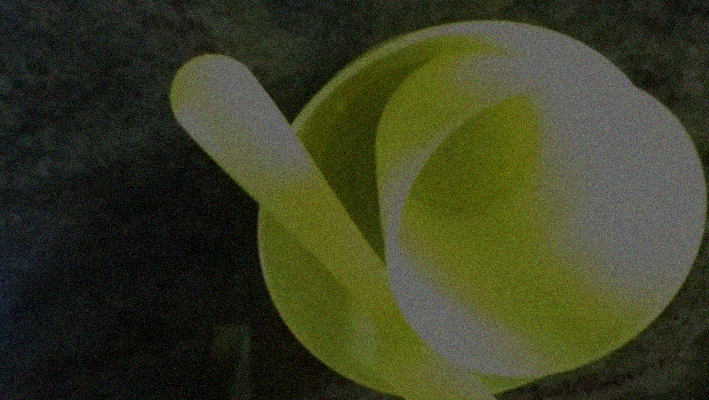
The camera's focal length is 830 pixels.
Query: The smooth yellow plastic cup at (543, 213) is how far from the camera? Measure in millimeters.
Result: Looks like 277 mm.
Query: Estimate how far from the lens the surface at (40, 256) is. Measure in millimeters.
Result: Approximately 281 mm.
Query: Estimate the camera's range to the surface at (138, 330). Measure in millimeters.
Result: That's 297 mm.
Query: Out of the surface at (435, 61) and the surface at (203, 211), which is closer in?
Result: The surface at (435, 61) is closest.
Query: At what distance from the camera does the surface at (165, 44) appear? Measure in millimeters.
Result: Somewhere near 257 mm.
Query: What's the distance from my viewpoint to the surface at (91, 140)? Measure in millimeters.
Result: About 266 mm.
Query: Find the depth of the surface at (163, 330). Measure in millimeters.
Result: Somewhere near 298 mm.
